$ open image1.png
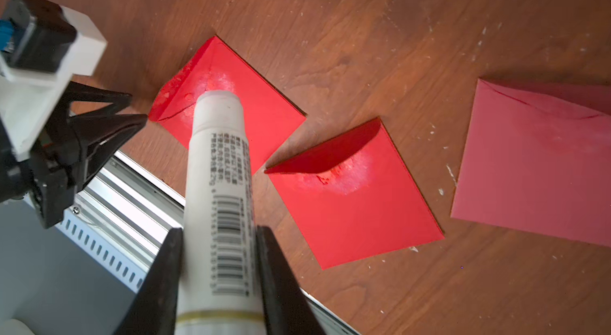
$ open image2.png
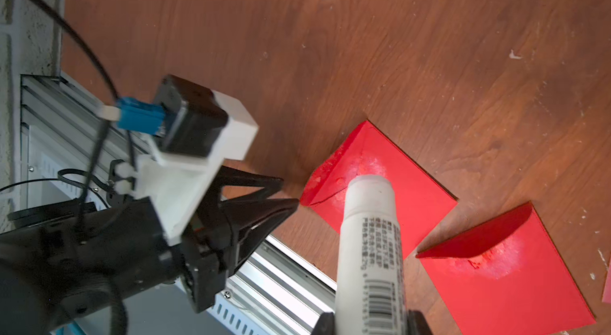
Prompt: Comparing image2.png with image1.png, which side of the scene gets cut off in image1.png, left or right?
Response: Left.

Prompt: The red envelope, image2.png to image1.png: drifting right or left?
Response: Left.

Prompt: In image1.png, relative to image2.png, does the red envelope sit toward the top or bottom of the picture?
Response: Top.

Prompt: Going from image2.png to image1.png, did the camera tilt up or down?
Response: Down.

